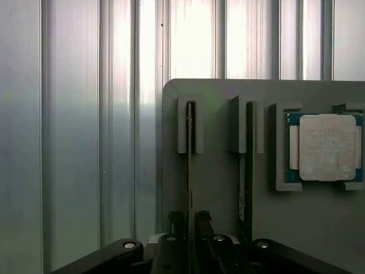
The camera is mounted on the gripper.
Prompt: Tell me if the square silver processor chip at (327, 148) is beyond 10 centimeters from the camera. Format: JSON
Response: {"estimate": true}

